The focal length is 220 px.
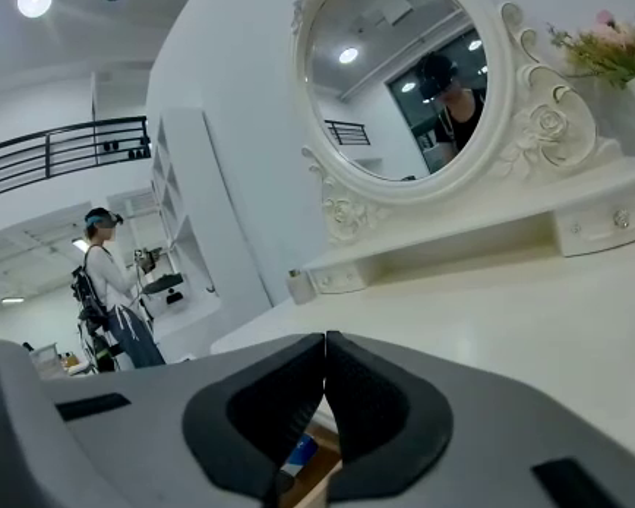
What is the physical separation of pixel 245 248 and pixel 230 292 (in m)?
0.239

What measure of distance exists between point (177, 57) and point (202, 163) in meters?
1.136

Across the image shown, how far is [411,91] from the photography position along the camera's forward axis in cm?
36.7

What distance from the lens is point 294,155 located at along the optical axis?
678 millimetres

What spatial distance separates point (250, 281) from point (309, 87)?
3.055ft

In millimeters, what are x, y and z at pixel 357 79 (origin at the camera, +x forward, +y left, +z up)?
(436, -97, 422)

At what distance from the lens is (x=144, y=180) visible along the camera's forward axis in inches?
94.87

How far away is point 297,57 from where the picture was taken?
48.1 centimetres

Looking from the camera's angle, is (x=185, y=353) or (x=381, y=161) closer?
(x=381, y=161)

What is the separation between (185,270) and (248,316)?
76.8cm

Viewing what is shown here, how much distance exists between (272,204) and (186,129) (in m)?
0.754

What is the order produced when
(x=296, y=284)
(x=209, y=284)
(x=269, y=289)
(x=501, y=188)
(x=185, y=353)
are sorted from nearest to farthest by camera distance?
1. (x=501, y=188)
2. (x=296, y=284)
3. (x=185, y=353)
4. (x=269, y=289)
5. (x=209, y=284)

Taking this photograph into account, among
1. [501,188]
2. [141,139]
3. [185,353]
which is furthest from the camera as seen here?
[141,139]

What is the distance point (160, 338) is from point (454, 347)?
1.085m

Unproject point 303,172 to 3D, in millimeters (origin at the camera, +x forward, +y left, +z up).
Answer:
(677, 46, 262)

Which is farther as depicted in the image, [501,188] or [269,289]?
[269,289]

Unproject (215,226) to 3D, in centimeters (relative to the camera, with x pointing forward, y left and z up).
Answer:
(107.1, 51.9, 13.3)

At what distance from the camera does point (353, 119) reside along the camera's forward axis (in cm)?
48.8

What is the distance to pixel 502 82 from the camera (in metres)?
0.234

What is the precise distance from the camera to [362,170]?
0.513 metres

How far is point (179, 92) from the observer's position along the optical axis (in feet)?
4.169

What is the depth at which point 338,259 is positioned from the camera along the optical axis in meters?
0.509

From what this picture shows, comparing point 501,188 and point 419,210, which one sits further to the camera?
point 419,210
